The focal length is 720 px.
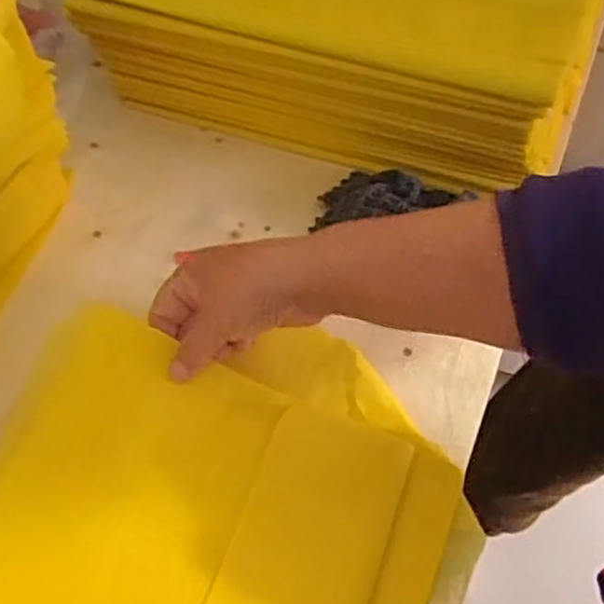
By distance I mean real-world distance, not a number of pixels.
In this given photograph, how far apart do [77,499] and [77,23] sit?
1.221 ft

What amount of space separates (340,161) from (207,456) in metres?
0.298

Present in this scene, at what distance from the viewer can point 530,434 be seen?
67.6 cm

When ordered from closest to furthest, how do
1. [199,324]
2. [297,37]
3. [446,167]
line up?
[199,324], [297,37], [446,167]

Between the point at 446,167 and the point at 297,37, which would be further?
the point at 446,167

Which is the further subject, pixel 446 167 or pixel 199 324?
pixel 446 167

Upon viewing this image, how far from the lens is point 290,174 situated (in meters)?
0.597

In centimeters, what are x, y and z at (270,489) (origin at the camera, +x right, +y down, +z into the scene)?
(-1.9, 11.2, 42.6)

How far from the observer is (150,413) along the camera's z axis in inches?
17.31

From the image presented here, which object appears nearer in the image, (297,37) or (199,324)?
(199,324)

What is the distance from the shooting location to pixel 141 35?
0.551 metres

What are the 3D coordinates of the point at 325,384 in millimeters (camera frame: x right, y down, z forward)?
(15, 57, 491)

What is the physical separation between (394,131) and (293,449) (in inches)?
10.38

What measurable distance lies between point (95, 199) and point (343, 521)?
0.330 meters

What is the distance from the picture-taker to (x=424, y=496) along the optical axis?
0.431 meters

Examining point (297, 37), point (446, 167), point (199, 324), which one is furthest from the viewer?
point (446, 167)

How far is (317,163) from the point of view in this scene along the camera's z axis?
1.968 feet

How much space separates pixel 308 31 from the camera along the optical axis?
0.509 m

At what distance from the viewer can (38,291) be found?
20.43 inches

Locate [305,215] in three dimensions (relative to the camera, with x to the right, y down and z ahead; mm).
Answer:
(2, -67, 571)

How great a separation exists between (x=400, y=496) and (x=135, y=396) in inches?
6.77

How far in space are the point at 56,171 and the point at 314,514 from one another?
327 mm

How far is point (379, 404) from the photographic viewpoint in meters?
0.476
